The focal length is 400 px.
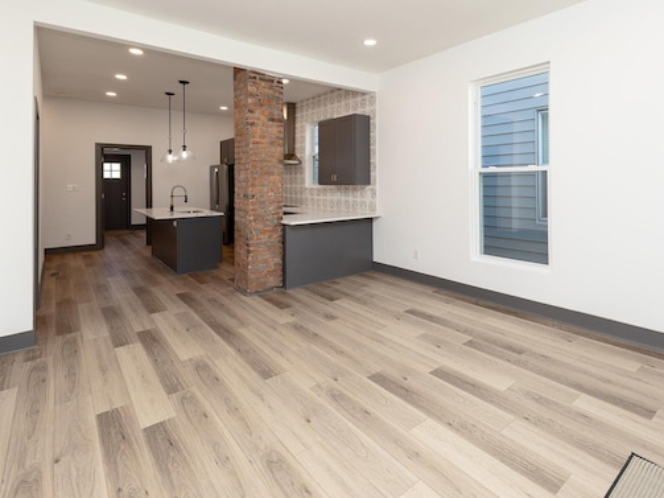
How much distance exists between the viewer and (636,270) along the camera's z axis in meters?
2.95

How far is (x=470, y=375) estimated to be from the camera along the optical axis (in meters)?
2.60

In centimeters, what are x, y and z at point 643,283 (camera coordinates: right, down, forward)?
(242, 27, 292)

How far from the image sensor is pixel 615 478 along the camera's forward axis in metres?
1.65

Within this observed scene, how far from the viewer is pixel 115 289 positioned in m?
4.93

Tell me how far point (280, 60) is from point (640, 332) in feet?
14.3

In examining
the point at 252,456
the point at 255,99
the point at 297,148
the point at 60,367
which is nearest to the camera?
the point at 252,456

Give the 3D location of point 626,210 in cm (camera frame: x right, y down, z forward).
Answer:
(232, -30, 297)

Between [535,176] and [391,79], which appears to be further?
[391,79]

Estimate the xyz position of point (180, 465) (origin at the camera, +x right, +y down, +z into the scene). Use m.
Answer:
(-0.67, 0.96, 1.85)

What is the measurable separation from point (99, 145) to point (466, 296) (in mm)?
7263

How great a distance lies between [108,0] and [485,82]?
3505mm

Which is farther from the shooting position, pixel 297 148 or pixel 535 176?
pixel 297 148

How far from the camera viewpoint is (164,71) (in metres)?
5.50

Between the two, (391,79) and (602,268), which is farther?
(391,79)

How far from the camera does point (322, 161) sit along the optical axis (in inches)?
234

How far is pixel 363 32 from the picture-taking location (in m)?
3.86

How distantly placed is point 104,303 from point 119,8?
2.84 m

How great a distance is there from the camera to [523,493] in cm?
160

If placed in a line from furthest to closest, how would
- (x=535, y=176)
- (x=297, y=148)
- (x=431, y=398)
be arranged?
(x=297, y=148)
(x=535, y=176)
(x=431, y=398)

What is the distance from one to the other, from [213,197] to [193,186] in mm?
633

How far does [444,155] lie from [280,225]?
209 cm

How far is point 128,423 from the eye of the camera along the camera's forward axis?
219cm
